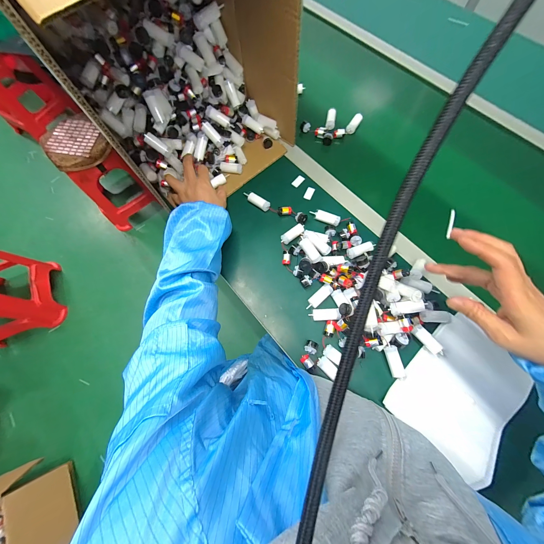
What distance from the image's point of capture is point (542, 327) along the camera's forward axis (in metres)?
0.218

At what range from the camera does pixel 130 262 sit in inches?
50.11

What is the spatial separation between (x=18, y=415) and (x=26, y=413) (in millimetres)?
32

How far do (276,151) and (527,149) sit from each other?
58.5 centimetres

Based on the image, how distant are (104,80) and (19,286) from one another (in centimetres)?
148.5

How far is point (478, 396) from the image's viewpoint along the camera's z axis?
379 millimetres

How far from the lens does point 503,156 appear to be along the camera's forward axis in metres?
0.584

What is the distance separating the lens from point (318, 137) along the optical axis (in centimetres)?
57.9

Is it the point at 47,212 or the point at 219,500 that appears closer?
the point at 219,500

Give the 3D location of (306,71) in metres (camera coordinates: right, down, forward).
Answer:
(0.123, -0.718, 0.836)

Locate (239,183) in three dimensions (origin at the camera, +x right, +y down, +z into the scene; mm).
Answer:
(-73, -201, 528)

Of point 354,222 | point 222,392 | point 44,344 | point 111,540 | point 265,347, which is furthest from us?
point 44,344

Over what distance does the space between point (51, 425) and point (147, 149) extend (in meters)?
1.324

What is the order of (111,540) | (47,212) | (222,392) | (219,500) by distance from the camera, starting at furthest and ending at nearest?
(47,212), (222,392), (219,500), (111,540)

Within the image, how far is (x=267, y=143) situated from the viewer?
55.0 centimetres

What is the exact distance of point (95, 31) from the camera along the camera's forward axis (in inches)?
15.48

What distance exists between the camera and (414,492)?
21.8 centimetres

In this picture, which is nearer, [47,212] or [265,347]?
[265,347]

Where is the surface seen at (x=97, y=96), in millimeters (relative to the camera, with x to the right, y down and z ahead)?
(-315, -317, 422)

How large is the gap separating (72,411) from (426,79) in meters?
1.825

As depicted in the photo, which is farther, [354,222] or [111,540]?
[354,222]

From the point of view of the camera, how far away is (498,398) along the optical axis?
37.5cm

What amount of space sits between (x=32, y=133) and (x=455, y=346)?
2.286 m
